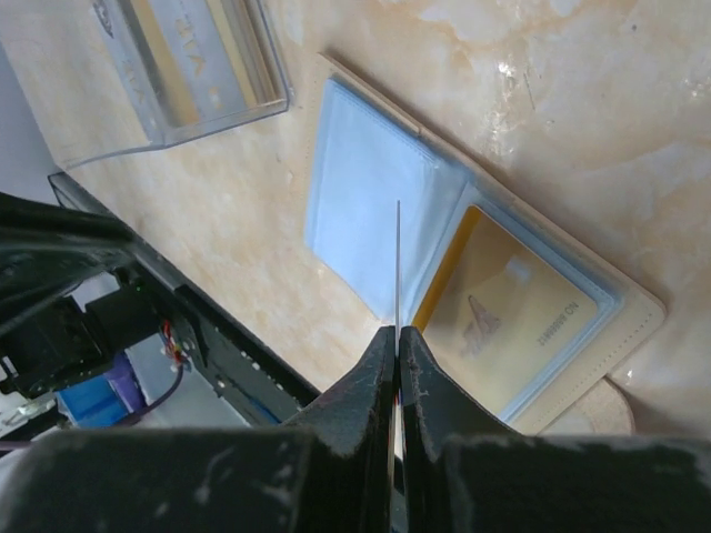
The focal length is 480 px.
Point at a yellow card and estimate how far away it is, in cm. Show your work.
Position in the image: (504, 311)
Endpoints: (439, 268), (548, 361)
Size in pixels = √((548 − 439)² + (361 − 268)²) = 143 px
Physical size ≈ 5.4 cm
Depth = focal length × physical size / size in pixels = 480 × 5.4 / 143 = 18.1 cm
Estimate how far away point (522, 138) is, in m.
0.15
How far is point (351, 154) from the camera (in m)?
0.20
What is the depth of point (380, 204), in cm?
19.7
